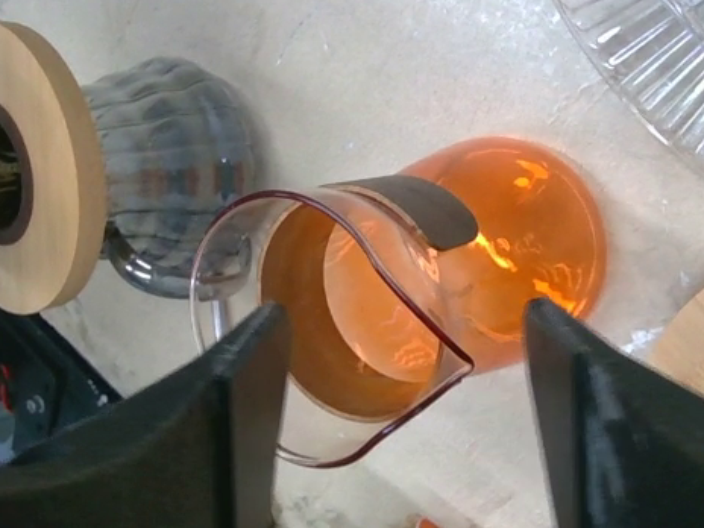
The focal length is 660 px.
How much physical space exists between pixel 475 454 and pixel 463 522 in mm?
37

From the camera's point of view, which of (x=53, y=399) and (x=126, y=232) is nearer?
(x=126, y=232)

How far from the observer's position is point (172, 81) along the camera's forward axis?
1.065 feet

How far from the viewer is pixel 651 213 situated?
0.751 feet

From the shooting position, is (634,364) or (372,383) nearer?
(634,364)

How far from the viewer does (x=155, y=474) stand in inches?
3.75

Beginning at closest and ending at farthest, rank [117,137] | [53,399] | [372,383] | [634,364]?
[634,364]
[372,383]
[117,137]
[53,399]

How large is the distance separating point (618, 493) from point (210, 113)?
0.879 feet

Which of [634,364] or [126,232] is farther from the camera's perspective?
[126,232]

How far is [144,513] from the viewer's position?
91 millimetres

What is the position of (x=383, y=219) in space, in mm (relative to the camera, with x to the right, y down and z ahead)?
(8, -11, 160)

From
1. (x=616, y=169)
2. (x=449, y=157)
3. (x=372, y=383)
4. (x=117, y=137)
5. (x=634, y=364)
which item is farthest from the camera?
(x=117, y=137)

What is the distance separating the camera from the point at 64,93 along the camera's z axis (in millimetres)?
253

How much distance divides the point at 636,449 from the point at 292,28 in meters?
0.270

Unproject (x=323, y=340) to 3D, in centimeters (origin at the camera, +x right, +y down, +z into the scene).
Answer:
(-0.8, 2.4, 21.0)

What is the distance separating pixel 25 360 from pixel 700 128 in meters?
0.489

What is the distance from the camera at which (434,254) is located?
168 mm

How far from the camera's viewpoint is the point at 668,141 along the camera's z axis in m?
0.218

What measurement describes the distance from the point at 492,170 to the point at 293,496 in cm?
22.7

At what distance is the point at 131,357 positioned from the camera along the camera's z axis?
1.460 ft

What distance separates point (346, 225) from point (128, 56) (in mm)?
295

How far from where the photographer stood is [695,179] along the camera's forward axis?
0.716 ft

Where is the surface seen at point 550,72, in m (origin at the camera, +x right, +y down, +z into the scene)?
(0.074, -0.072, 0.243)
